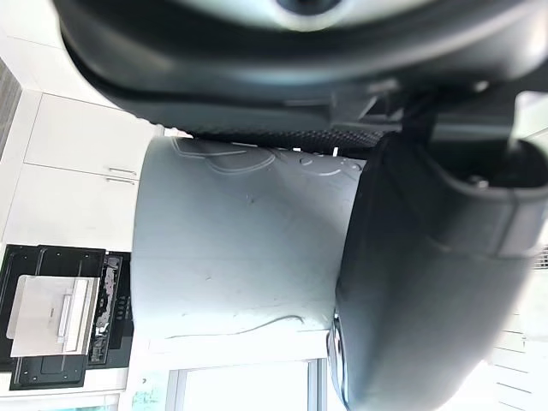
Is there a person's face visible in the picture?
No, there is no face visible in the picture.
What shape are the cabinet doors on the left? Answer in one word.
Rectangular
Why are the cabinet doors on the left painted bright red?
The cabinet doors on the left are white, not red.
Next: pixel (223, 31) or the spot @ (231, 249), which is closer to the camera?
pixel (223, 31)
